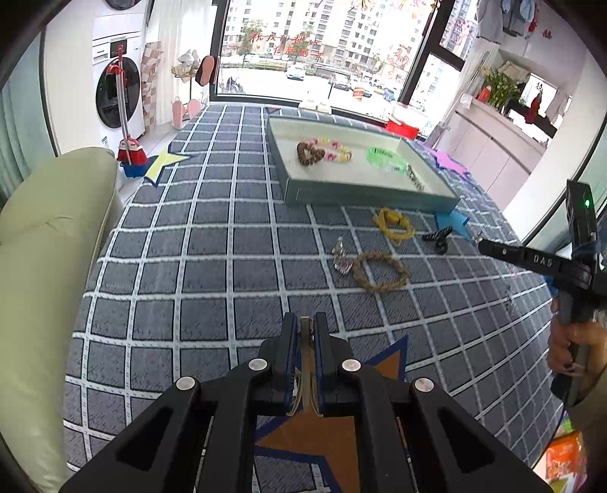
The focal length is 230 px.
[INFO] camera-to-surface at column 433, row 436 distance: 4.2 centimeters
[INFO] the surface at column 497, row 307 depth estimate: 23.8 centimeters
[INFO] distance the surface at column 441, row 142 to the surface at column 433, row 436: 257.5 centimeters
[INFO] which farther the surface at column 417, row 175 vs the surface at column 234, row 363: The surface at column 417, row 175
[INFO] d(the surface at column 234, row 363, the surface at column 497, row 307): 32.6 centimeters
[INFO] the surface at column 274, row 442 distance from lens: 11.9 centimeters
